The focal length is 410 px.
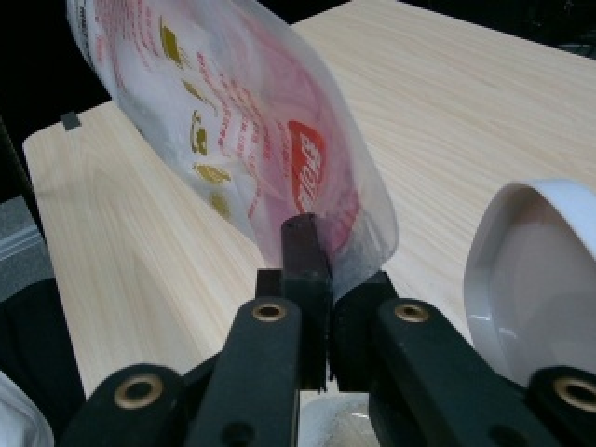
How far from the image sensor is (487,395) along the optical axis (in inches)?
2.15

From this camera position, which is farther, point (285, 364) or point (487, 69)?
point (487, 69)

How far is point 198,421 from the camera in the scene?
5.0cm

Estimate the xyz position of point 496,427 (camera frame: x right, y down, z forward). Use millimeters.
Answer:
(24, 25, 50)

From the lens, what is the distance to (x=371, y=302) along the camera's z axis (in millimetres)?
85

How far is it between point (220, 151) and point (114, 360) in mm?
200

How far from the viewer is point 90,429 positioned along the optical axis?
5.1cm

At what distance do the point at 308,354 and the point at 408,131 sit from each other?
0.375 metres

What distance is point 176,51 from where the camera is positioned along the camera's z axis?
15.9 cm

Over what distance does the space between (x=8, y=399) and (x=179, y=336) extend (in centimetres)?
17.6

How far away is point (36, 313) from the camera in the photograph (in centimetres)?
41.3

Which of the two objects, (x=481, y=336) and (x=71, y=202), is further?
(x=71, y=202)

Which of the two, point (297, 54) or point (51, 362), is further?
point (51, 362)

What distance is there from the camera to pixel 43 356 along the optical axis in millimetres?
378

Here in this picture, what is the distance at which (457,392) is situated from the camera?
0.055 metres

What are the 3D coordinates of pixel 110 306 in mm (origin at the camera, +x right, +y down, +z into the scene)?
(-150, 67, 317)

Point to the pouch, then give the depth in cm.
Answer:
(243,120), 15.3 cm

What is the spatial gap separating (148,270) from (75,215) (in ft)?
0.405

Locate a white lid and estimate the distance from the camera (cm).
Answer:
(559,280), 10.8 cm
